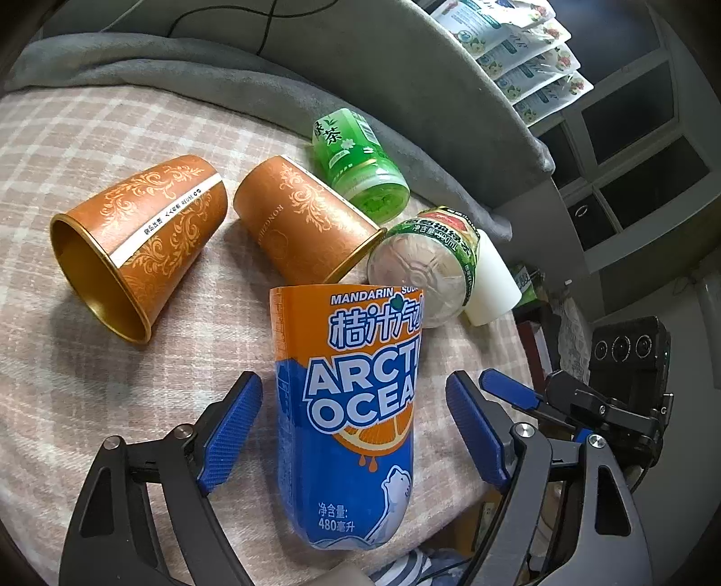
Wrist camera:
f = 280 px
Along the camera's viewing axis, the spot at pixel [300, 215] is 6 inches out.
The distance between the lens and the spot at pixel [559, 169] is 49 inches.
Relative to the camera, the spot at pixel [259, 181] sits at a depth of 6 inches.
Measured from the camera, the spot at pixel [388, 448] is 4 inches away.
Relative to the camera, the spot at pixel [300, 392] sits at a depth of 4 inches.
